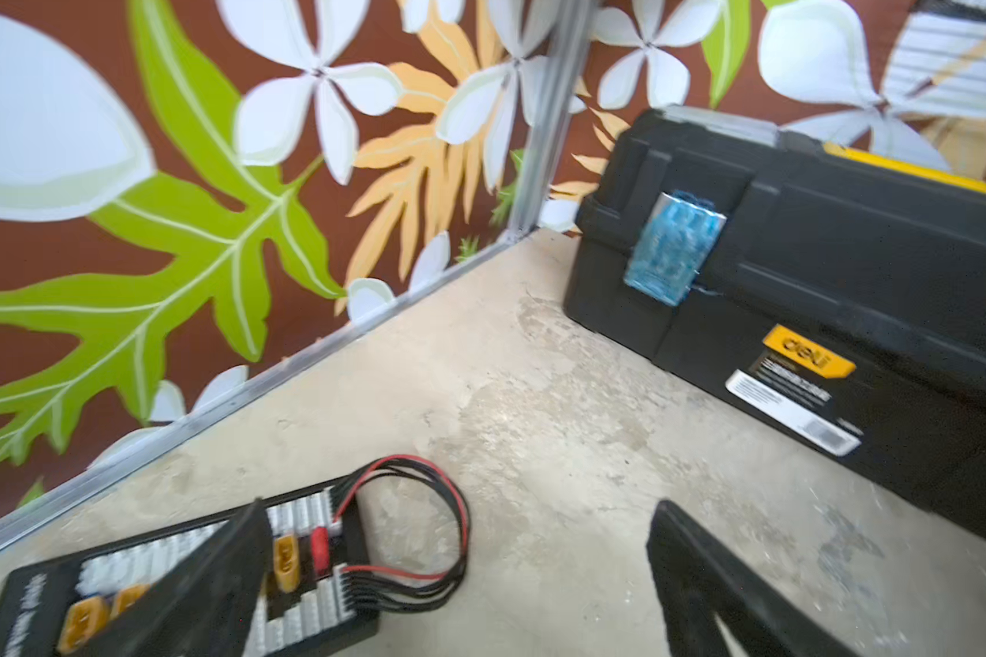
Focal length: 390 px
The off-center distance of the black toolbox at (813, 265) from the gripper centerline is 0.234 metres right.
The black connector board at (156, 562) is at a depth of 0.166 metres.
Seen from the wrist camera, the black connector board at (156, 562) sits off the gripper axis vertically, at 0.079 metres down.
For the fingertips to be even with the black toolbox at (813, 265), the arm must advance 0.179 metres.
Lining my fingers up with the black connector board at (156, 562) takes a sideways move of 0.132 metres left.
